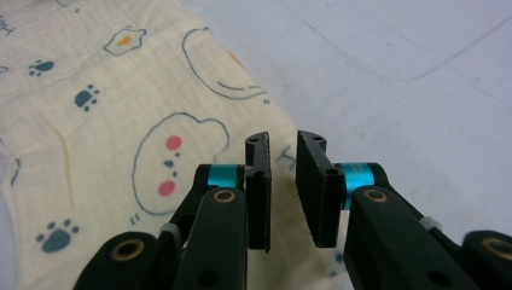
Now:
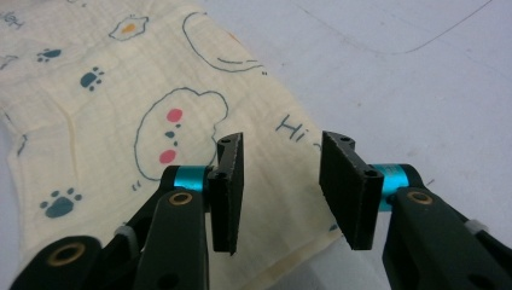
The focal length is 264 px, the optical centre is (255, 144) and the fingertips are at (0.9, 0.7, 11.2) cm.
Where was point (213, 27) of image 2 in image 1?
[214, 46]
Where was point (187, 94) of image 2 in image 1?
[187, 121]
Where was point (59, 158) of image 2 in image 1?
[55, 187]
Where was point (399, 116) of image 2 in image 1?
[402, 150]
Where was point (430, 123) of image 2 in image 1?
[434, 160]
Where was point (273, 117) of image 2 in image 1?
[274, 149]
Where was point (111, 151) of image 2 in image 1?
[109, 180]
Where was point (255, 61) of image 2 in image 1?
[257, 87]
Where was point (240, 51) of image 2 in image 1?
[242, 75]
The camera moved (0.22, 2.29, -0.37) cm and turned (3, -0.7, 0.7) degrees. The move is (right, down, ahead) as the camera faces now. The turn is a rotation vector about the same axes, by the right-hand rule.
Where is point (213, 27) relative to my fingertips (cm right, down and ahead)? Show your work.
In image 1: (214, 46)
Lens distortion: small
Without the rotation = (214, 46) rotated by (-3, 0.7, -0.7) degrees = (217, 62)
Parallax in y = 62 − 27 = 35 px
Pixels from centre = 62 − 144 = -82 px
Depth = (focal length × move down − pixels from centre × move ahead) / parallax = (264 × 2.29 − (-82) × (-0.37)) / 35 = (604.56 − 30.34) / 35 = 574.22 / 35 = 16.4 cm
Right of the camera ≈ -2.7 cm
Down from the camera ≈ -7.4 cm
Offset = (right, down, depth) − fingertips = (-2.7, -7.4, 16.4) − (0.9, 0.7, 11.2) = (-3.6, -8.1, 5.2) cm
Would closing now pinch that exact spot? no
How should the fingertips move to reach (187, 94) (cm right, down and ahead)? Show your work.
In image 1: (187, 121)
Lens distortion: small
Without the rotation = (187, 121) rotated by (-3, 0.7, -0.7) degrees = (190, 136)
Parallax in y = 136 − 94 = 42 px
Pixels from centre = 136 − 144 = -8 px
Depth = (focal length × move down − pixels from centre × move ahead) / parallax = (264 × 2.29 − (-8) × (-0.37)) / 42 = (604.56 − 2.96) / 42 = 601.6 / 42 = 14.3 cm
Right of the camera = (x − centre x) × depth / focal length = (187 − 255) × 14.3 / 264 = -3.7 cm
Down from the camera = (y − centre y) × depth / focal length = (94 − 144) × 14.3 / 264 = -2.7 cm
Offset = (right, down, depth) − fingertips = (-3.7, -2.7, 14.3) − (0.9, 0.7, 11.2) = (-4.6, -3.4, 3.1) cm
Would closing now pinch that exact spot? no
